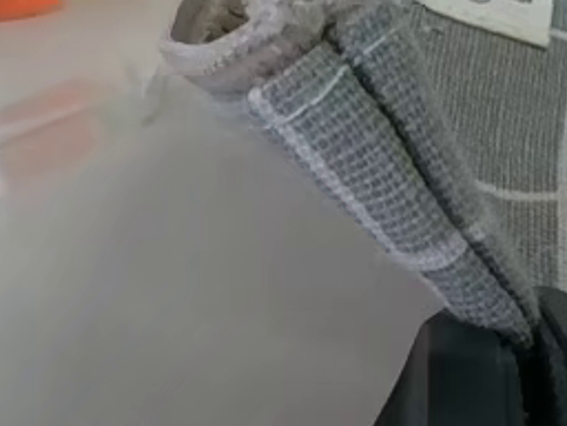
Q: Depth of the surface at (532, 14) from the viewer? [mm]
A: 155
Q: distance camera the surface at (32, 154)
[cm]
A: 26.5
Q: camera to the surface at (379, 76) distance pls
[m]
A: 0.068
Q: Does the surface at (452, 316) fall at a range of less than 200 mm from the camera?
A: yep
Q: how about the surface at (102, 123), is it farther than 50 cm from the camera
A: nope
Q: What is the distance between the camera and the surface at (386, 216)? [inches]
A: 2.8
